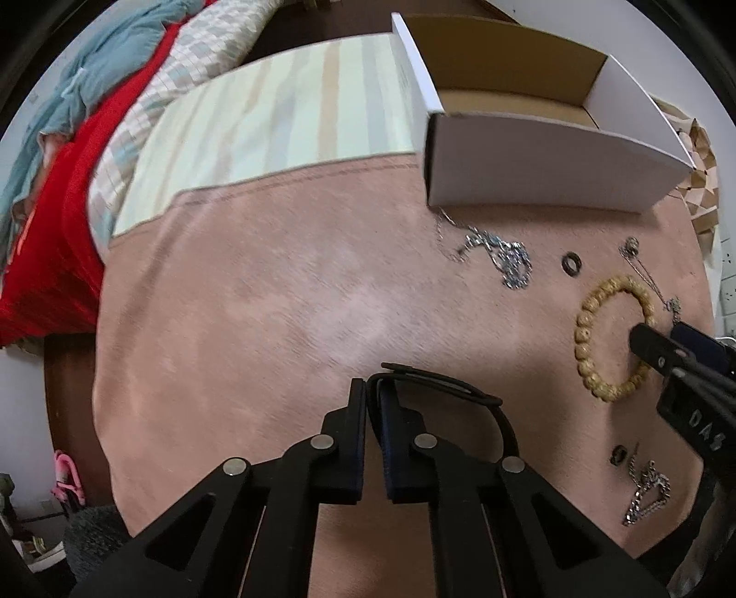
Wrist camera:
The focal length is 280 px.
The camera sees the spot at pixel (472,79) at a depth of 6.0 inches.
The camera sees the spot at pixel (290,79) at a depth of 7.5 inches.
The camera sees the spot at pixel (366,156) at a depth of 6.3 inches.
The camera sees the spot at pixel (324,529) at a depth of 4.9 inches.
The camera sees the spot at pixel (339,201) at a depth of 6.2 inches.
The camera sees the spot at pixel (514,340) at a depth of 5.2 inches.
